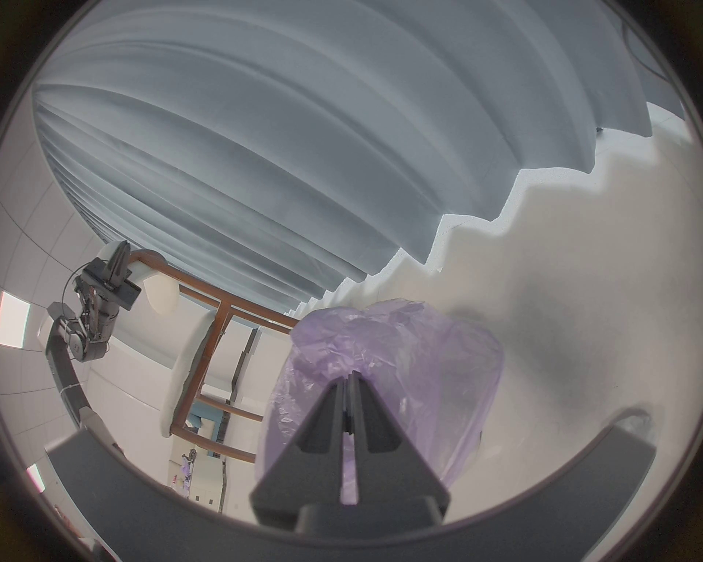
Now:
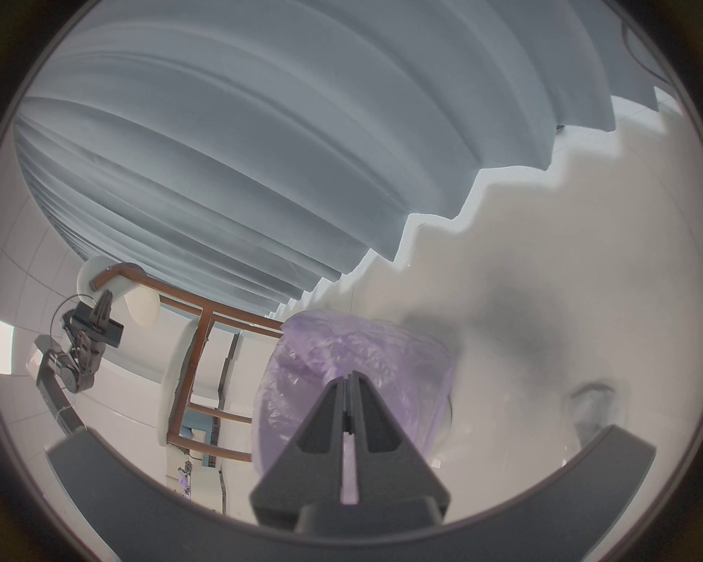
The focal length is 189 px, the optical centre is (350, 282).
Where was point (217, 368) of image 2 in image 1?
[232, 361]
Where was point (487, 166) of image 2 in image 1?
[528, 166]
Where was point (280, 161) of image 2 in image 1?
[311, 151]
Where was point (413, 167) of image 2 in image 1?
[454, 161]
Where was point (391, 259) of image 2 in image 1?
[422, 261]
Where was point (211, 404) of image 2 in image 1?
[222, 396]
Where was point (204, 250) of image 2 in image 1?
[227, 243]
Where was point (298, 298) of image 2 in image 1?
[319, 297]
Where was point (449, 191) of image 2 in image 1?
[489, 190]
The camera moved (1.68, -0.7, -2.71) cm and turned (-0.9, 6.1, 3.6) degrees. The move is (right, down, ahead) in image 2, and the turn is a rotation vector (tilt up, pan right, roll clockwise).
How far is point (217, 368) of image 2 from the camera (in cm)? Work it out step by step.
Same point in image 1: (232, 361)
Lens distortion: too large to triangulate
Estimated depth ~ 272.9 cm
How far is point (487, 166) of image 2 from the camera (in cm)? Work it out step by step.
Same point in image 1: (528, 166)
Lens distortion: too large to triangulate
Estimated depth ~ 31.5 cm
